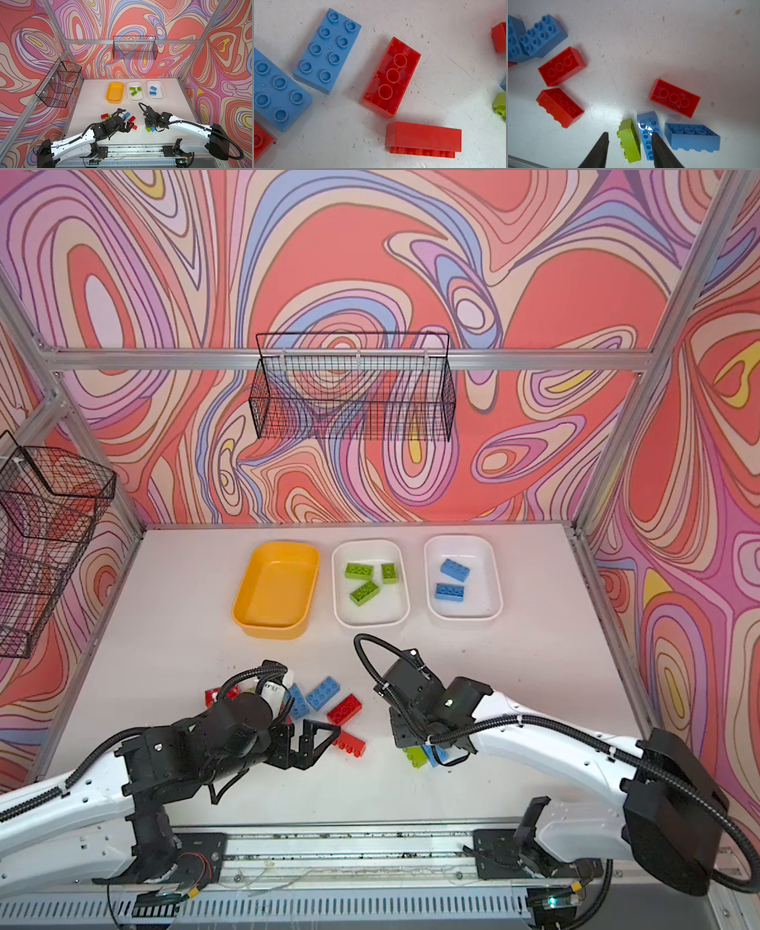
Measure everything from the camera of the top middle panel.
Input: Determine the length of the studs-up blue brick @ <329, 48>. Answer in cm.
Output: It's about 6.5 centimeters long.
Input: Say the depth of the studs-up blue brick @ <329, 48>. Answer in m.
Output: 0.203 meters, roughly.
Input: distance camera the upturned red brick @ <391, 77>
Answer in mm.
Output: About 219 millimeters from the camera.
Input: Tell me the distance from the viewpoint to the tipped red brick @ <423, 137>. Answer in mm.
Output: About 203 millimeters.
